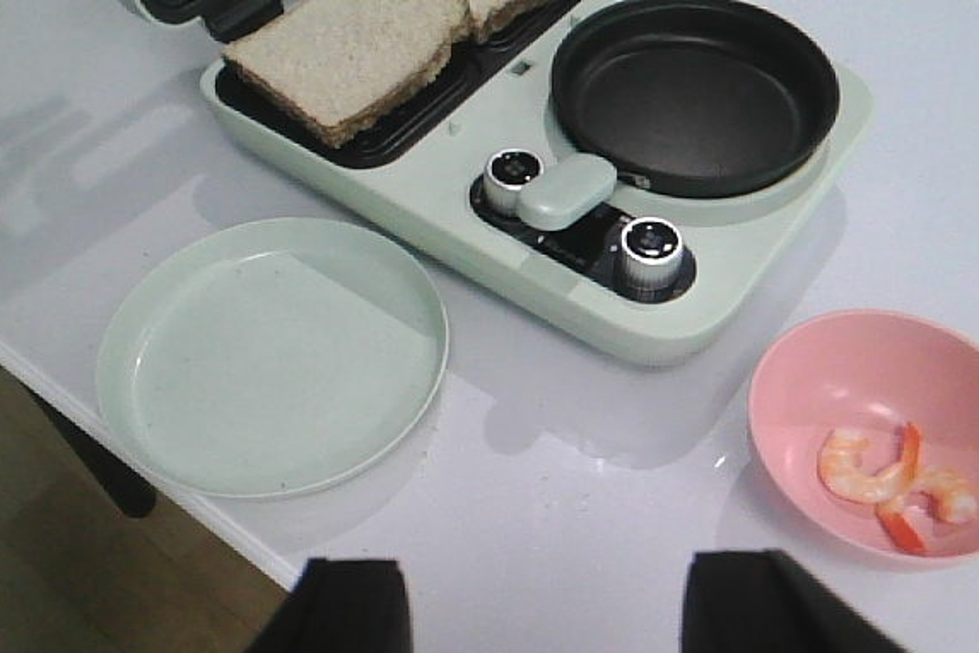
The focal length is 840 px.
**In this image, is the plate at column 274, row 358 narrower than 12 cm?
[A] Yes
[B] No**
B

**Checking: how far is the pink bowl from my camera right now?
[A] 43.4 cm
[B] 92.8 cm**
A

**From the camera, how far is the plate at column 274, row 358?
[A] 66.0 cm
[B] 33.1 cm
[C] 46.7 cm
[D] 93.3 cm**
C

